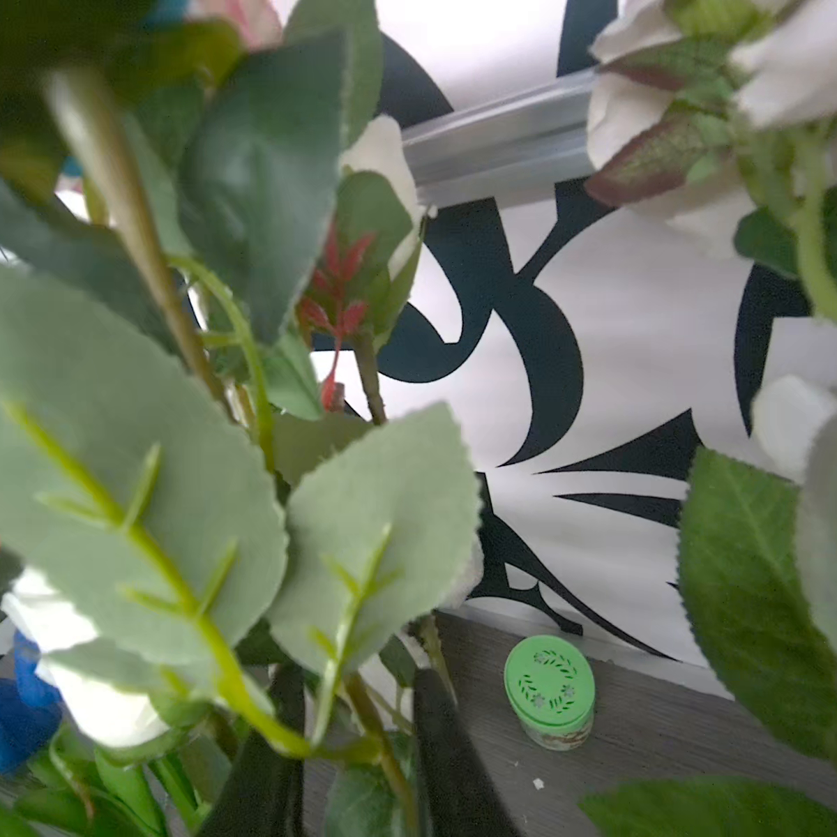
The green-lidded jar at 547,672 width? approx. 66 millimeters
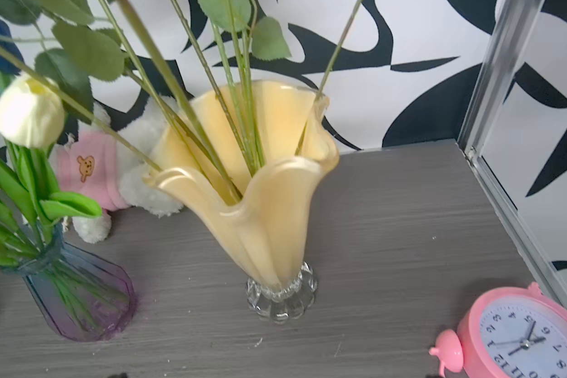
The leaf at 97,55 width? approx. 23 millimeters
